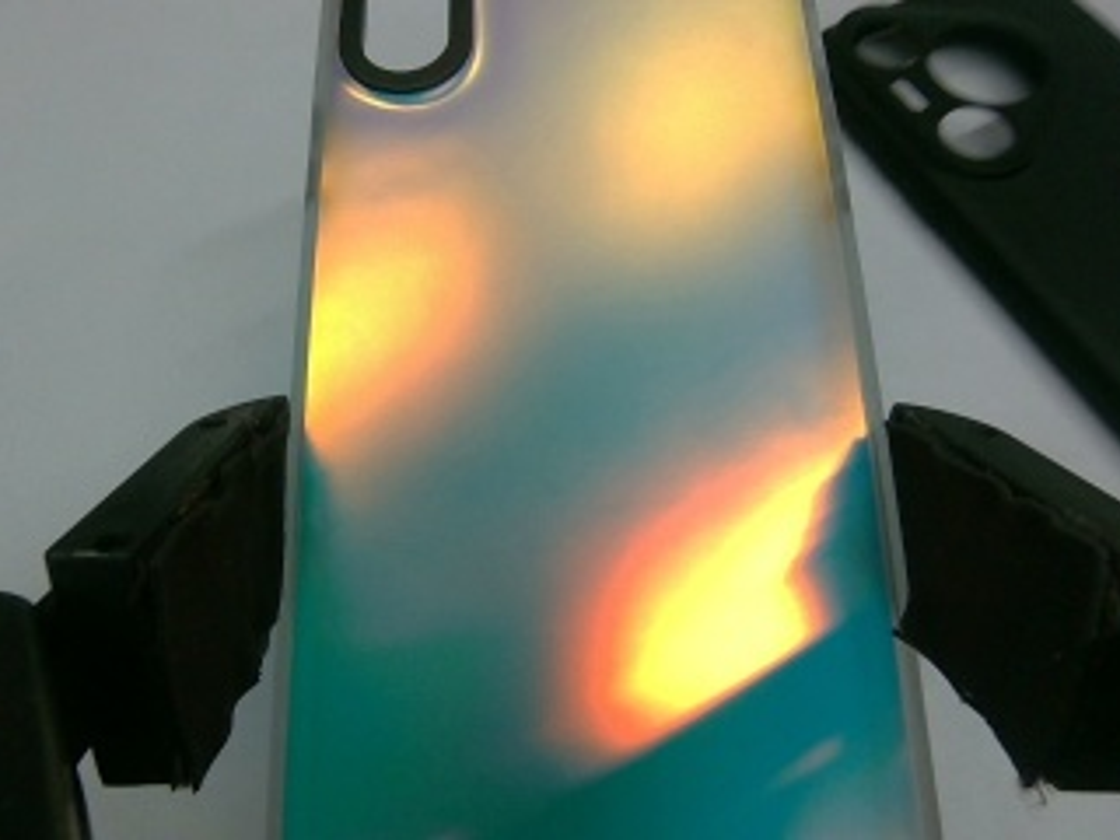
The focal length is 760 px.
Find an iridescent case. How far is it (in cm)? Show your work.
Pixel: (593, 656)
Edge pixels: (306, 420), (866, 420)
Span in pixels = 866 - 306 = 560 px
Actual span ~ 6.2 cm
Depth = focal length * actual span / span in pixels = 760 * 6.2 / 560 = 8.4 cm
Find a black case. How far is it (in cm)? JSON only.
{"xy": [1100, 222], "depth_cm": 17.4}
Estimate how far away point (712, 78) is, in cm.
9.6
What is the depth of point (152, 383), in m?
0.18
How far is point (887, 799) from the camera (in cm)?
7.6
